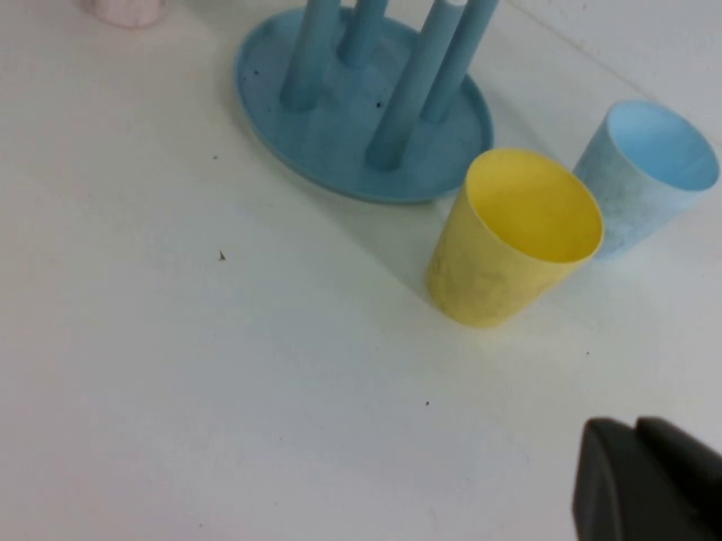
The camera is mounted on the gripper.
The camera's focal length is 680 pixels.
Q: Is point (360, 291) nearer the camera than point (720, 310), or is it the reverse? Tell me briefly.
A: Closer: point (360, 291)
Q: What depth does the camera see point (324, 273) at? Tell me briefly.
A: It's 39.7 centimeters away.
Q: What's the depth of point (455, 452) in this frame? Tell me briefly.
A: 35.7 centimeters, roughly.
Q: Estimate the real-world distance between point (360, 291) and point (720, 310). Tell me briefly.
A: approx 26.6 centimeters
Q: What's the camera's distance to point (35, 344)? Tell me briefly.
A: About 32.3 centimeters.
Q: Point (172, 393) is less than 20 centimeters from camera, true? Yes or no?
A: no
Q: Say the depth of point (170, 284). Tell me briefly.
A: Its depth is about 36.2 centimeters.
Q: How far from point (172, 393) is point (35, 344)? Tell me briefly.
A: Around 6.7 centimeters.
